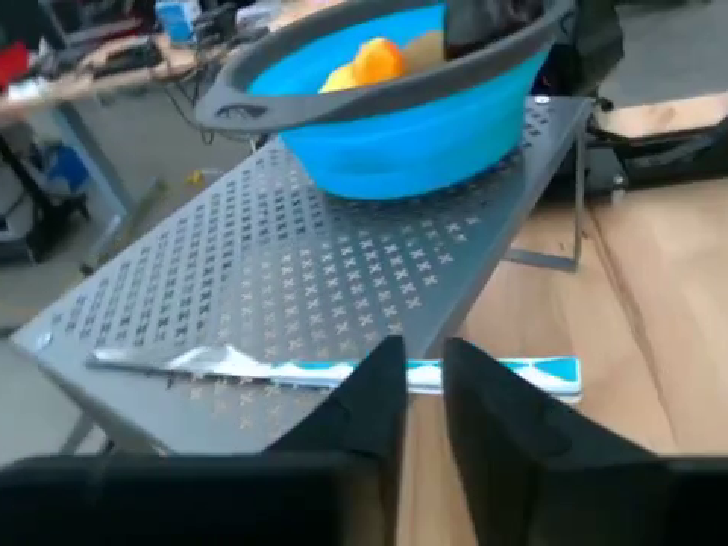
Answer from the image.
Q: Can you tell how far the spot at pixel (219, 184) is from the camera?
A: 36.1 cm.
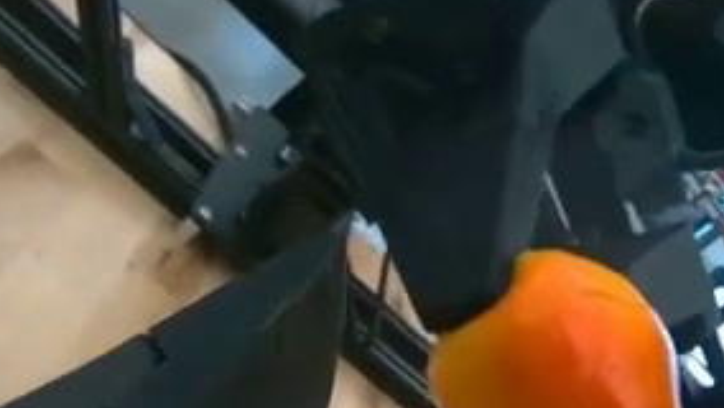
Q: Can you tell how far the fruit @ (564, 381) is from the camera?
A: 9.9 cm.
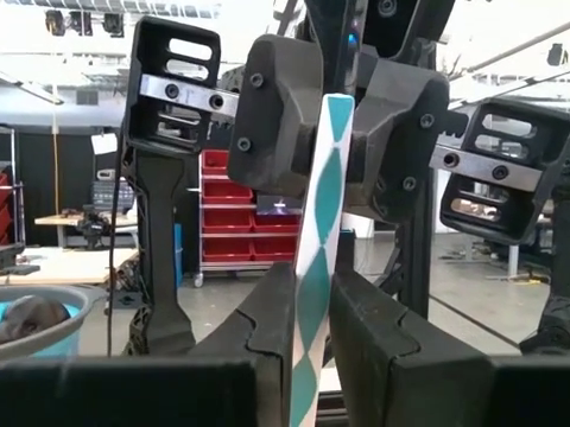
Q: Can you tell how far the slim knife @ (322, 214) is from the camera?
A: 9.6 cm.
